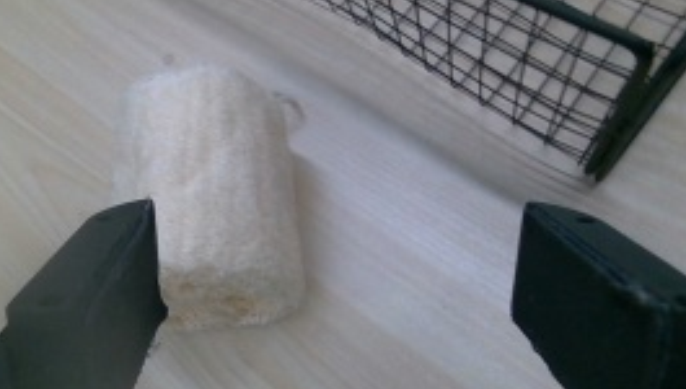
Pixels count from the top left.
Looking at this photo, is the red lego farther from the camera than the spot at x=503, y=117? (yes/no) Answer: No red lego in this image.
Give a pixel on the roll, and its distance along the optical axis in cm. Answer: x=216, y=195, 16.4 centimeters
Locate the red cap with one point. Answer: No red cap in view.
